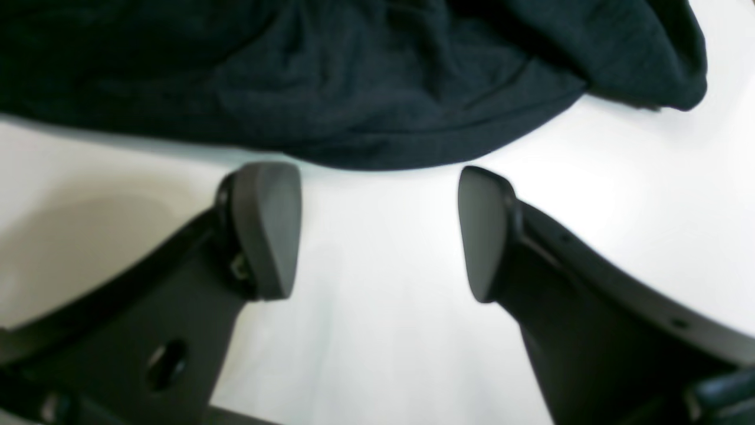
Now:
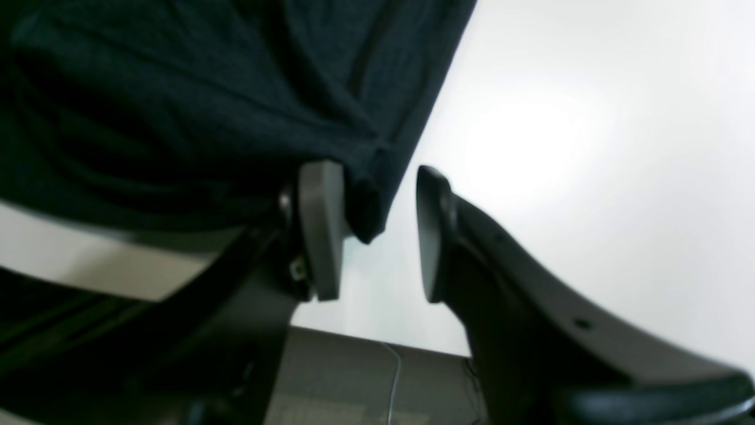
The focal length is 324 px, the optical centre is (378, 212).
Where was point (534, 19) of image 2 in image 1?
[599, 202]
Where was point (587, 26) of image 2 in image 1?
[639, 210]
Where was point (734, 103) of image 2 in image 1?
[748, 277]
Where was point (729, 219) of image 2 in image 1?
hidden
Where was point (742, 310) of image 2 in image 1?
out of view
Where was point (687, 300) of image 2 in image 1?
out of view
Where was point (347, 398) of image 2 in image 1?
out of view
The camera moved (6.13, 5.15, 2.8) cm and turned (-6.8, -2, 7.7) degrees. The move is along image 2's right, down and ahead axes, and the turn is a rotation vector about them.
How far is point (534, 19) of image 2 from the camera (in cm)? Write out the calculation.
In image 1: (599, 202)
Lens distortion: small
With the camera's turn undone = (599, 202) rotated by (6.8, 2, -7.7) degrees = (614, 131)
Disparity in y = 131 - 19 = 112 px
Pixels from centre = 131 - 212 = -81 px
Depth = (focal length · move down - pixels from centre · move ahead) / disparity = (324 · 5.15 - (-81) · 2.8) / 112 = (1668.6 - (-226.8)) / 112 = 1895.4 / 112 = 16.9 cm
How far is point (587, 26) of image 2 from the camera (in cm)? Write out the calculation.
In image 1: (639, 210)
Lens distortion: small
With the camera's turn undone = (639, 210) rotated by (6.8, 2, -7.7) degrees = (657, 133)
Disparity in y = 133 - 26 = 107 px
Pixels from centre = 133 - 212 = -79 px
Depth = (focal length · move down - pixels from centre · move ahead) / disparity = (324 · 5.15 - (-79) · 2.8) / 107 = (1668.6 - (-221.2)) / 107 = 1889.8 / 107 = 17.7 cm
